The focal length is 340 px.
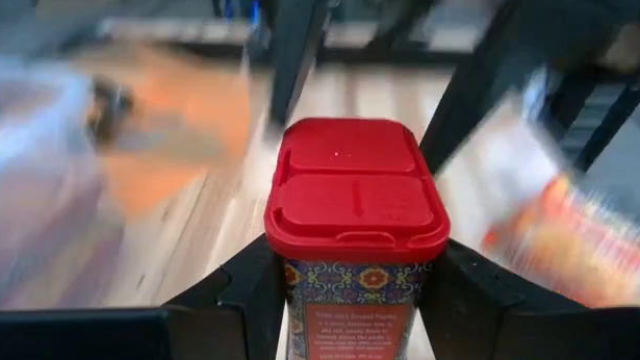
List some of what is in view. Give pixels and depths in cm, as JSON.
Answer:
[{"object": "red lid", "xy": [355, 188], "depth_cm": 9.0}, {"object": "paprika tin", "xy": [355, 303], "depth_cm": 9.2}]

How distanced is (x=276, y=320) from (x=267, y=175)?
283 millimetres

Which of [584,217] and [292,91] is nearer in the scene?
[292,91]

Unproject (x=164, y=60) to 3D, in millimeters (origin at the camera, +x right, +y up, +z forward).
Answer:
(-226, 173, 488)

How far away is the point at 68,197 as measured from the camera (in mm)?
207

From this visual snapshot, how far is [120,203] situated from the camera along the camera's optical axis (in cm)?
33.0

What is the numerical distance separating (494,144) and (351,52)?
280 millimetres

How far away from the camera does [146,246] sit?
0.29 meters

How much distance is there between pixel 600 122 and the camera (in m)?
0.58

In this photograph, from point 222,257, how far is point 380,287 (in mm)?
225

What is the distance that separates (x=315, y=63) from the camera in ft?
1.84

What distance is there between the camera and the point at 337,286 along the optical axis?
8.8 centimetres

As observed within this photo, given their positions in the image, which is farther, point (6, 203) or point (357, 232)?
point (6, 203)

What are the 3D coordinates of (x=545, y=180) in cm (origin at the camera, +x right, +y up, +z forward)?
(24.4, -0.1, 36.1)

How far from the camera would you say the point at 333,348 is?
103 mm

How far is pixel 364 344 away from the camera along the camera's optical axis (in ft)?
0.34

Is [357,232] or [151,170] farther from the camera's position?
[151,170]

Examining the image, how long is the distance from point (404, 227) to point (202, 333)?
0.171ft
